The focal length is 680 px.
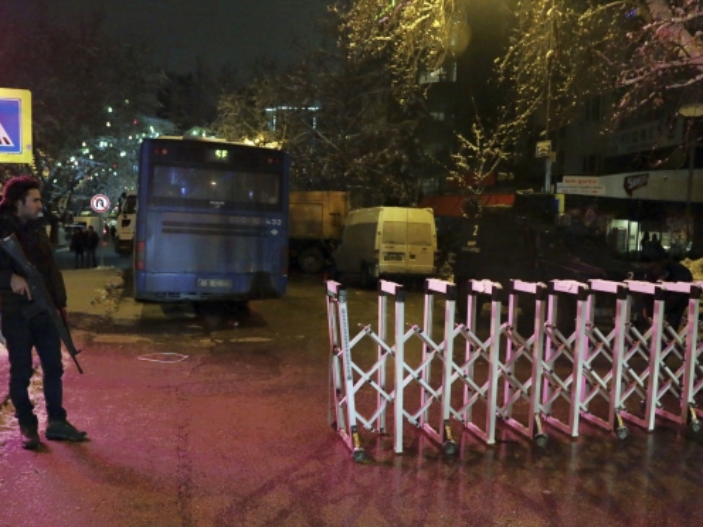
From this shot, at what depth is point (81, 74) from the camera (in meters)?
30.7

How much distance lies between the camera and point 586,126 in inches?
1216

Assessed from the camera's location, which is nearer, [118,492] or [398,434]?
[118,492]

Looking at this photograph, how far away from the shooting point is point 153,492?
4.77m

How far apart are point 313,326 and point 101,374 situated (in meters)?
5.21

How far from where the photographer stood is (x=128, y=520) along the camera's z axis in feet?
14.2

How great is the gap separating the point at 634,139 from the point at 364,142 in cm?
1106

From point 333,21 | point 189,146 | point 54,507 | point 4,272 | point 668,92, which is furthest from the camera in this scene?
point 333,21

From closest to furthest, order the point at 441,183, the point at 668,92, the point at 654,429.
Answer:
the point at 654,429
the point at 668,92
the point at 441,183

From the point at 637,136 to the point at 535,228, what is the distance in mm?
17180

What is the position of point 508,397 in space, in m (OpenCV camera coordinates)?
(1.53, 1.31, 6.58)

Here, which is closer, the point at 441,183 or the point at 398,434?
the point at 398,434

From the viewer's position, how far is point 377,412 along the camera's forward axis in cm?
590

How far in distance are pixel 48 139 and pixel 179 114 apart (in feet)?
81.4

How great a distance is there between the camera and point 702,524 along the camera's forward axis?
14.6ft

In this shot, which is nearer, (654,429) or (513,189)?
(654,429)

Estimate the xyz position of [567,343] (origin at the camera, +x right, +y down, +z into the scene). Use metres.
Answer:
(2.05, 0.76, 6.38)

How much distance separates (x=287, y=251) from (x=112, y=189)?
38.2 metres

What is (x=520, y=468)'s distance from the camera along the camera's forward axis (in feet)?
17.9

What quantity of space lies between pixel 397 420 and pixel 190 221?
7.96m

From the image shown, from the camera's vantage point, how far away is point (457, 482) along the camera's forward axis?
202 inches

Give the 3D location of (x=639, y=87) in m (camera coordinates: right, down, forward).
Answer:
(4.64, -2.84, 10.76)

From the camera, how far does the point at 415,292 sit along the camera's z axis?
19.9m
